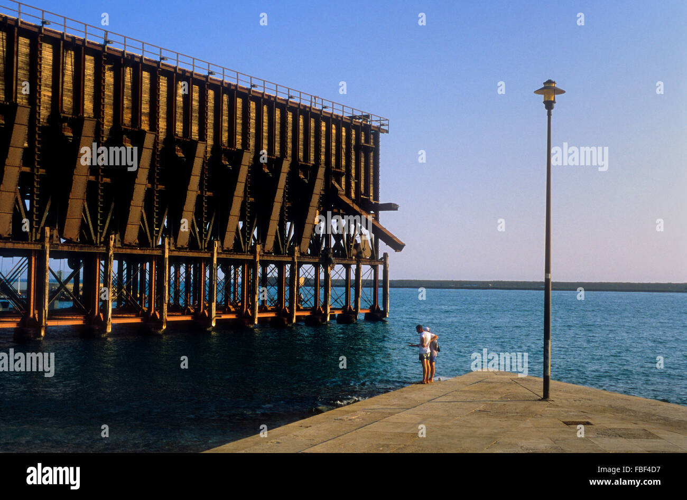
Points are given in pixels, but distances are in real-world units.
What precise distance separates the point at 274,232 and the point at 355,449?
4138 centimetres

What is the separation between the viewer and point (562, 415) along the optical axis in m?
14.6

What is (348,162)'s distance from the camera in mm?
62000

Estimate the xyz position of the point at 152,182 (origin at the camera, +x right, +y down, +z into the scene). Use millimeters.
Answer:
(-13199, -4686, 42719)

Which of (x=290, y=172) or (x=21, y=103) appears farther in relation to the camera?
(x=290, y=172)

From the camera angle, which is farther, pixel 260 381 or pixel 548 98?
pixel 260 381

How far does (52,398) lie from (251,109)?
114ft

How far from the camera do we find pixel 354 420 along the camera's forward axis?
47.5 feet

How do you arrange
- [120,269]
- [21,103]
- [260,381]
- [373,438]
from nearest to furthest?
1. [373,438]
2. [260,381]
3. [21,103]
4. [120,269]

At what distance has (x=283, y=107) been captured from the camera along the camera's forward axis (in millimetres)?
53875

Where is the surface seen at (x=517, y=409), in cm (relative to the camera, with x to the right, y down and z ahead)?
(434, 398, 1538)

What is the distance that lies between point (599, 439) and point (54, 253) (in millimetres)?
35126

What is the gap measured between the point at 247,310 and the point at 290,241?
8927 millimetres

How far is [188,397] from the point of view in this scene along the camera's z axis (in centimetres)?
2167

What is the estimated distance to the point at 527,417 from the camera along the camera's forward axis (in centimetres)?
1423

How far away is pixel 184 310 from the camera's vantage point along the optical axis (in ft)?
164

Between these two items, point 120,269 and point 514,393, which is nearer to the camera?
point 514,393

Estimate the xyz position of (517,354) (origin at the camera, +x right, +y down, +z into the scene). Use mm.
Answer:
(12373, 7435, 43812)

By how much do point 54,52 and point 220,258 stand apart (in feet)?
63.9

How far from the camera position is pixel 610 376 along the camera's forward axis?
107 ft

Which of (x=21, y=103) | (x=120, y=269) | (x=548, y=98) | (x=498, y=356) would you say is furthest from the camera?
(x=120, y=269)

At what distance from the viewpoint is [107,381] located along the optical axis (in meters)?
24.5
